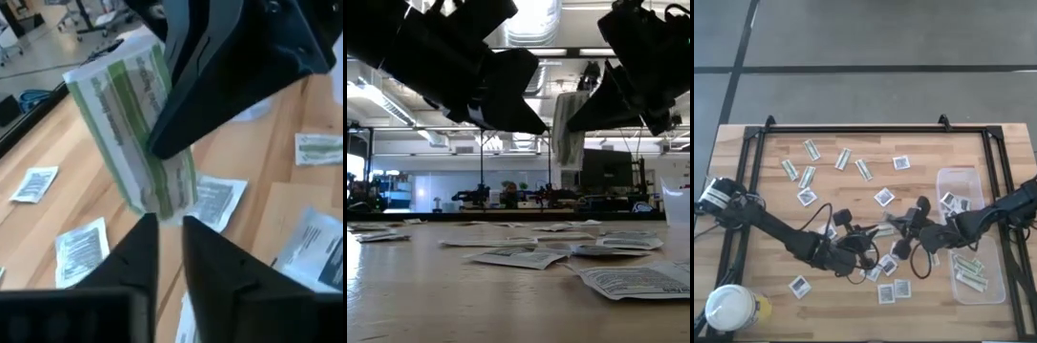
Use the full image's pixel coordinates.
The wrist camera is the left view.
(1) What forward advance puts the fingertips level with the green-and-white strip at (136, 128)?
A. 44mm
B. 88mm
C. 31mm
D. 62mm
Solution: C.
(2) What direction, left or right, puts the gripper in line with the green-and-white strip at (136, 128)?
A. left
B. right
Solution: A.
